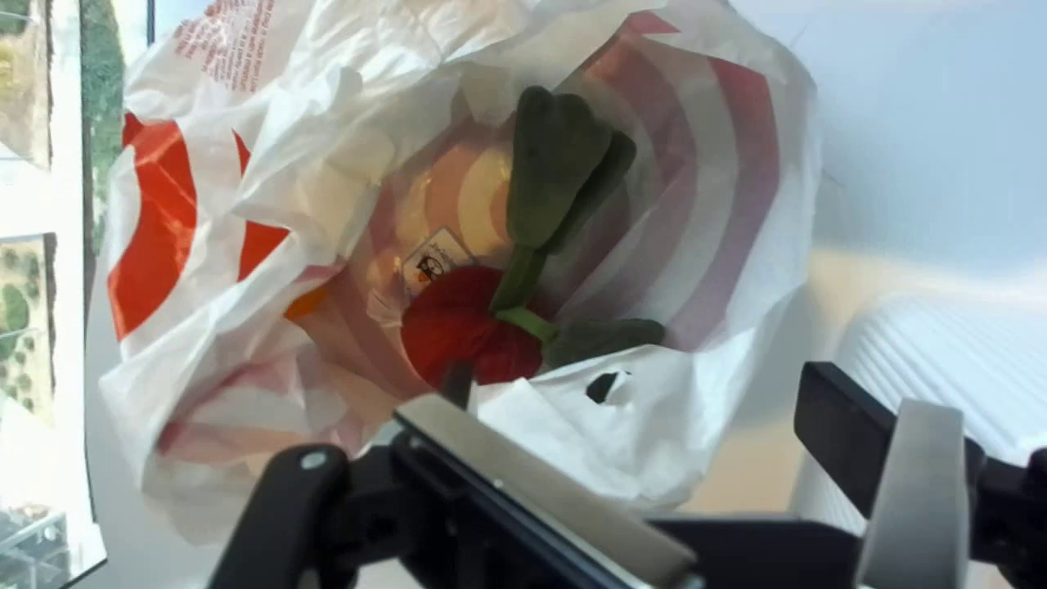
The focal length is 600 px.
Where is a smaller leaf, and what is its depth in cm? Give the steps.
Pixel: (605, 337)
Endpoints: (545, 349), (660, 324)
Apparent size = √((660 - 545)² + (349 - 324)²) = 118 px
Physical size ≈ 6.7 cm
Depth = focal length × physical size / apparent size = 600 × 6.7 / 118 = 34.1 cm
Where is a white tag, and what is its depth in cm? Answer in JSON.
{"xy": [434, 254], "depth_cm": 38.4}
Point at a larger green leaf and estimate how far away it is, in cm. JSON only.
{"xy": [552, 175], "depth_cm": 31.2}
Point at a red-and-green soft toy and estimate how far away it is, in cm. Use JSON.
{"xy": [519, 277], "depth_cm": 34.3}
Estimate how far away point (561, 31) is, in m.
0.277
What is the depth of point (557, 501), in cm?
8.7
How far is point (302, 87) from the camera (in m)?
0.256
